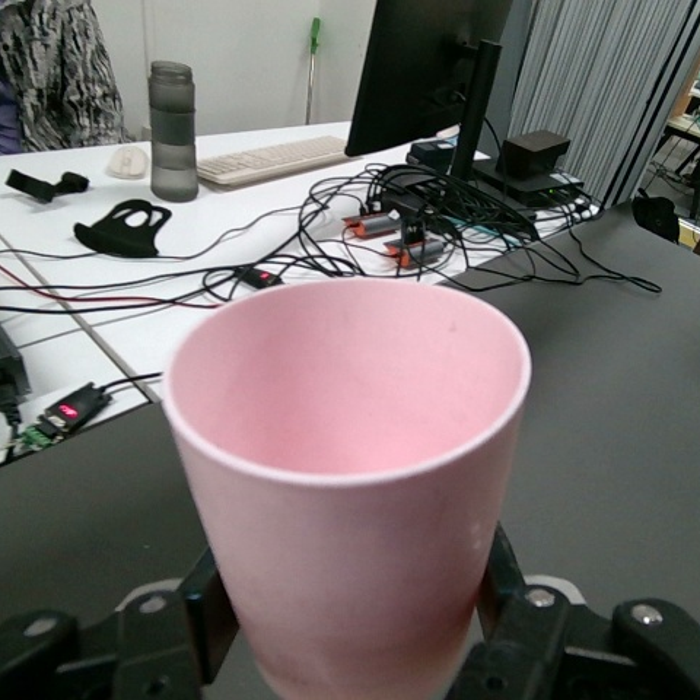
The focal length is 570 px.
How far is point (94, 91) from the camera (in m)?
1.32
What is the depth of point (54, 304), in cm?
70.1
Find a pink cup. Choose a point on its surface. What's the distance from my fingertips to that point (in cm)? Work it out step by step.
Where the fingertips would meet: at (364, 569), depth ≈ 16.4 cm
Pink cup: at (344, 411), depth ≈ 15.0 cm
Ahead = object depth - fingertip depth = 15.0 - 16.4 = -1.4 cm
Right of the fingertips ≈ -0.4 cm
Down from the fingertips ≈ -4.7 cm
Distance = sqrt(ahead^2 + right^2 + down^2) = sqrt((-1.4)^2 + (-0.4)^2 + (-4.7)^2) = 4.9 cm
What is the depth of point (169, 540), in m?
0.48
